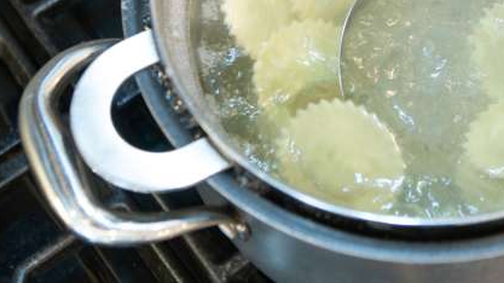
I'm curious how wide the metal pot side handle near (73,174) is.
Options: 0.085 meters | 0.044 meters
0.085 meters
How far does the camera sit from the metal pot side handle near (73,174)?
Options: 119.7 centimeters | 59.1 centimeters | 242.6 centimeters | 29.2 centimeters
59.1 centimeters
